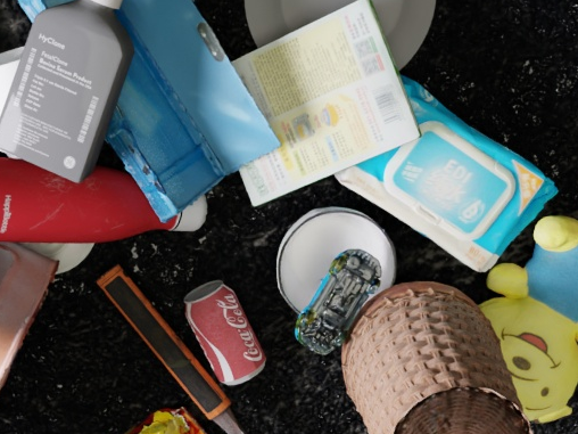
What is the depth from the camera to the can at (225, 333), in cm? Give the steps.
Edges: (200, 285), (248, 380)
Real span across the line of sight ≈ 10.6 cm
Apparent span = √((248 - 200)² + (380 - 285)²) = 106 px
Focal length ≈ 1040 px
Depth = focal length · real span / apparent span = 1040 · 10.6 / 106 = 104.0 cm
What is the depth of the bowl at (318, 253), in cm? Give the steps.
Edges: (276, 260), (396, 259)
Real span across the line of sight ≈ 11.7 cm
Apparent span = √((396 - 276)² + (260 - 259)²) = 120 px
Depth = focal length · real span / apparent span = 1040 · 11.7 / 120 = 101.4 cm
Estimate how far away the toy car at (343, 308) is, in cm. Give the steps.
Edges: (371, 254), (308, 349)
Real span across the line of sight ≈ 10.7 cm
Apparent span = √((371 - 308)² + (349 - 254)²) = 114 px
Depth = focal length · real span / apparent span = 1040 · 10.7 / 114 = 97.6 cm
